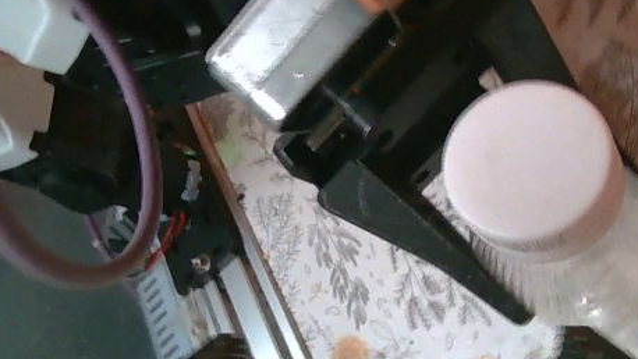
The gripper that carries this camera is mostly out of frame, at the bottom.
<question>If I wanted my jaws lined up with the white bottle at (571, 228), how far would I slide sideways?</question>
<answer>Seen from the wrist camera, the white bottle at (571, 228) is offset from the fingertips by 36 mm right.</answer>
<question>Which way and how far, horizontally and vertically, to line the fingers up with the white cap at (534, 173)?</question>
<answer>Lining the jaws up with the white cap at (534, 173) requires a translation of 29 mm right and 18 mm up.</answer>
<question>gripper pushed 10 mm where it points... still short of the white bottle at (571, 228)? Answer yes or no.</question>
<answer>yes</answer>
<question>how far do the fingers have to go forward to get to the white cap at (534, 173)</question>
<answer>In the gripper's forward direction, the gap from the tips to the white cap at (534, 173) measures 36 mm.</answer>
